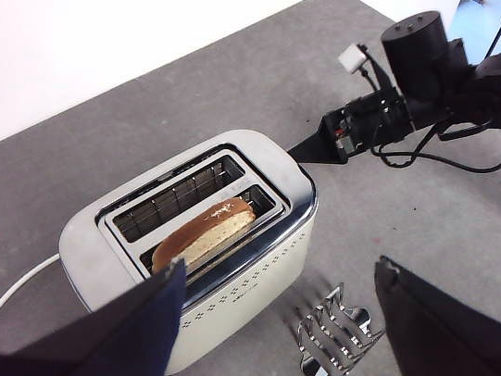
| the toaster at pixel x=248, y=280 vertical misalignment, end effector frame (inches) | down: 6.4 |
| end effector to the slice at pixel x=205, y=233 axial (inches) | 8.4 |
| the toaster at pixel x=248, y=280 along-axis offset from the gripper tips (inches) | 9.7 |
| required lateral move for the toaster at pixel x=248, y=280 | left |
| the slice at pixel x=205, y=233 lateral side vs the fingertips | left |
